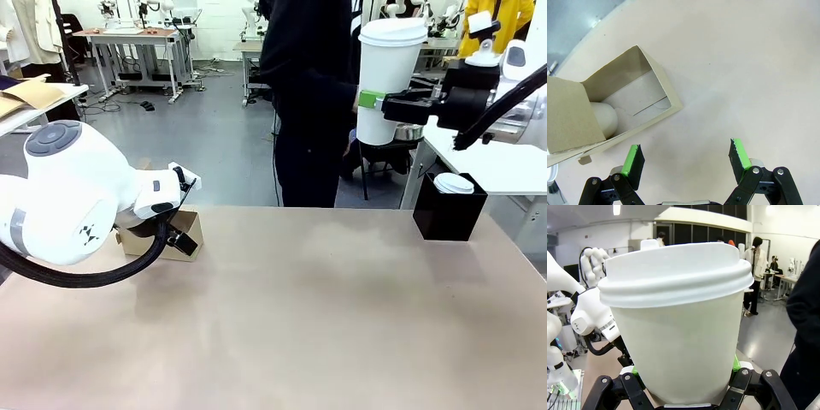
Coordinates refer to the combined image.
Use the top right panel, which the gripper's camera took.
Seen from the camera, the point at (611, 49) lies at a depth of 0.271 meters.
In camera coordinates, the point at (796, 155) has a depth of 0.207 meters.
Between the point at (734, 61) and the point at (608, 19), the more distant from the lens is the point at (608, 19).
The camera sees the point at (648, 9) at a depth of 0.267 meters.
